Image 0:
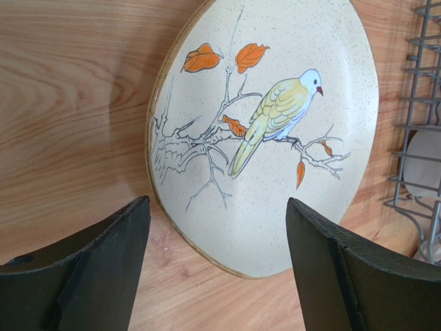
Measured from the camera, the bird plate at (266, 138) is 20.7cm away.
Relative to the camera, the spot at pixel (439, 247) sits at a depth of 40.0cm.
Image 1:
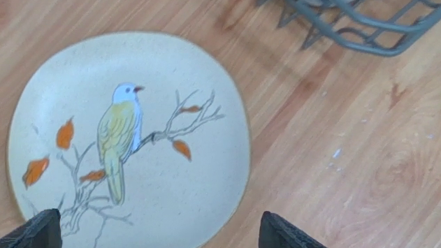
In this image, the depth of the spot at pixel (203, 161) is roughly 37.3cm.
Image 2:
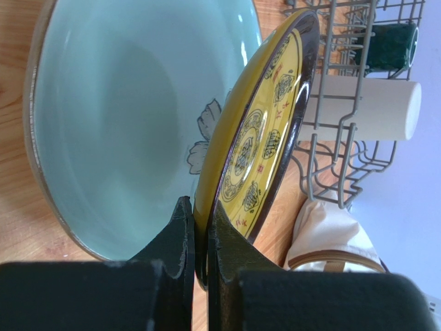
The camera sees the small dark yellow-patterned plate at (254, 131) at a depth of 18.4cm.
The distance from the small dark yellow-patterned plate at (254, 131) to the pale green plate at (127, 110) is 7.7cm.
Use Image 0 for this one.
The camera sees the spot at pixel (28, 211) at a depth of 14.1cm.
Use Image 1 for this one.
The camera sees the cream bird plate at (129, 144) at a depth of 37.6cm.
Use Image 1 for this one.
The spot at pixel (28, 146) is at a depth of 36.1cm.
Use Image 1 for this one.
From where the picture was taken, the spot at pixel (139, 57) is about 39.4cm away.
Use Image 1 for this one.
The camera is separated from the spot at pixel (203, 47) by 41.8cm.
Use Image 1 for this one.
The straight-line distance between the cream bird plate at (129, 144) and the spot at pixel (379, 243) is 21.8cm.
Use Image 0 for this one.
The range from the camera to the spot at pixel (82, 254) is 7.7cm.
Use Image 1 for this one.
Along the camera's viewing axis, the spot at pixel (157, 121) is 38.3cm out.
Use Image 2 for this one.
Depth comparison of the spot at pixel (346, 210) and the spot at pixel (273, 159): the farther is the spot at pixel (346, 210).
